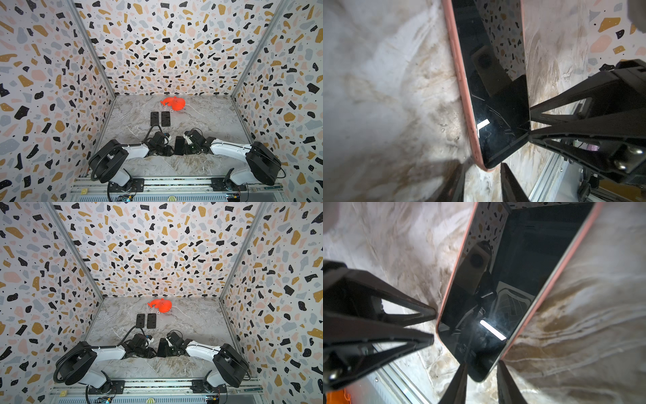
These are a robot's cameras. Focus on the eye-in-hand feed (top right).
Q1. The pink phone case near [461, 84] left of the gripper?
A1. Yes.

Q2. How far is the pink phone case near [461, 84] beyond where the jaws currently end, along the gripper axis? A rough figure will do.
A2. About 2 centimeters.

